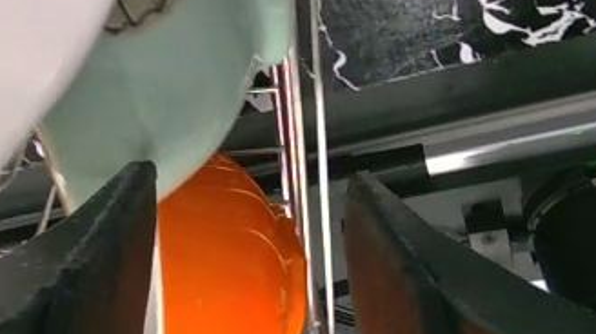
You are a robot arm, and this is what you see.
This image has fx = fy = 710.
Input: How close are the fingertips to the mug at <202, 13>, distance-wise in cm?
Output: 4.2
